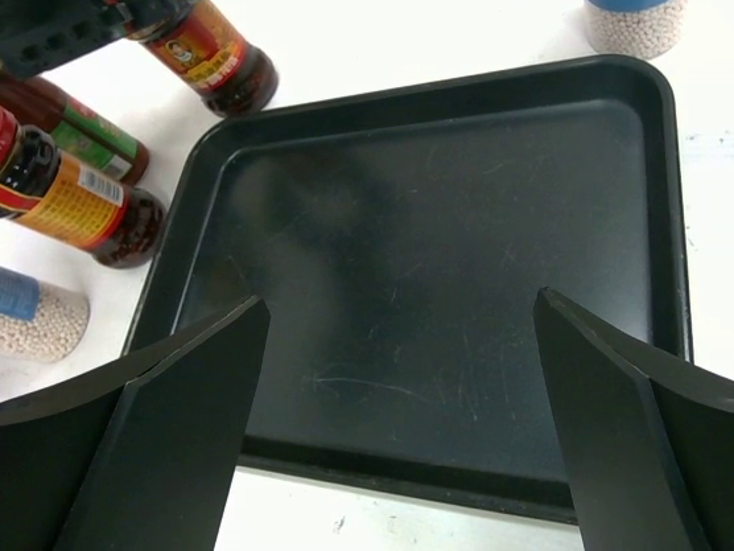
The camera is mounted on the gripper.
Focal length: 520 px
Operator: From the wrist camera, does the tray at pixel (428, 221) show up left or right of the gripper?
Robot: right
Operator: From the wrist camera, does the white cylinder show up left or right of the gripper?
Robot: left
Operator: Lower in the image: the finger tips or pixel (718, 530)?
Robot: pixel (718, 530)
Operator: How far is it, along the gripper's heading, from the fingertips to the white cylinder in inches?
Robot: 5
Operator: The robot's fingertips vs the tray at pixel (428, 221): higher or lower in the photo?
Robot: lower
